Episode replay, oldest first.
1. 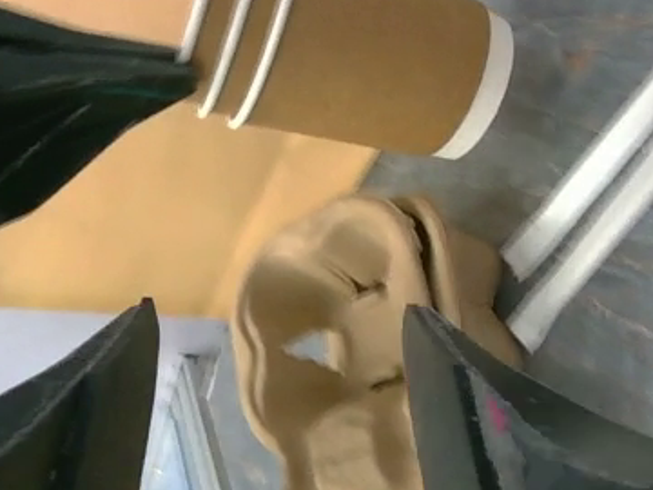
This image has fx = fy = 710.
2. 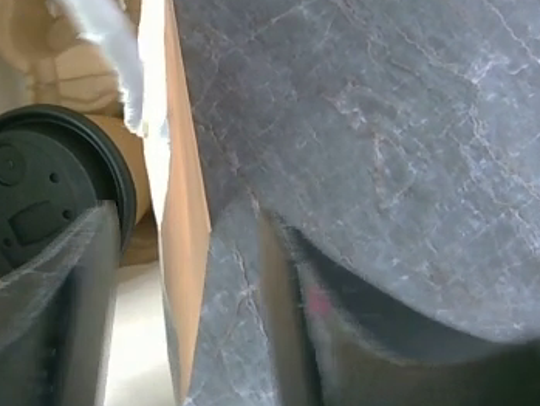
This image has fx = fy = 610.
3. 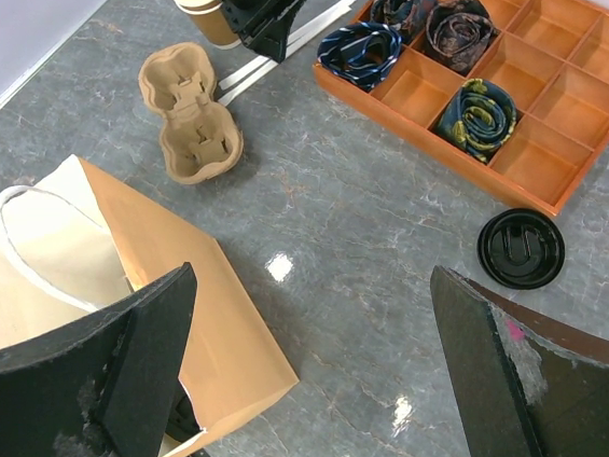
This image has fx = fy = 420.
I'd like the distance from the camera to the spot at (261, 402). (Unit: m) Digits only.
0.366
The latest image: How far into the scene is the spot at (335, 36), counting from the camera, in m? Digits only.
0.522
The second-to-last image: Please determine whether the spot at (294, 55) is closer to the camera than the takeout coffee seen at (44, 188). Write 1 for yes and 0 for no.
0
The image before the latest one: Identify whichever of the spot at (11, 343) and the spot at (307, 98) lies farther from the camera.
spot at (307, 98)
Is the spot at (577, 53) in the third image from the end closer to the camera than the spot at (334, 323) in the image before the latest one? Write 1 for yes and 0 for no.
0
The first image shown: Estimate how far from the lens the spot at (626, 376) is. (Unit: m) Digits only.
0.257
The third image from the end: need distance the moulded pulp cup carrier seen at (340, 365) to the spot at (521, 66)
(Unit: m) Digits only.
0.160
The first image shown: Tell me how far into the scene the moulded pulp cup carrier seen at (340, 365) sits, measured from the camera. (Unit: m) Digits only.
0.338
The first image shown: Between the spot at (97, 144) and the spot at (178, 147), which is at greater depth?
spot at (178, 147)
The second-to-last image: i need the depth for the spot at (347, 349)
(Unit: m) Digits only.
0.072
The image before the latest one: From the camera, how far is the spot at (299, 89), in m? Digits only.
0.390
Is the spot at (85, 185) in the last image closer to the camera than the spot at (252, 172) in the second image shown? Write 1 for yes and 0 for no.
1
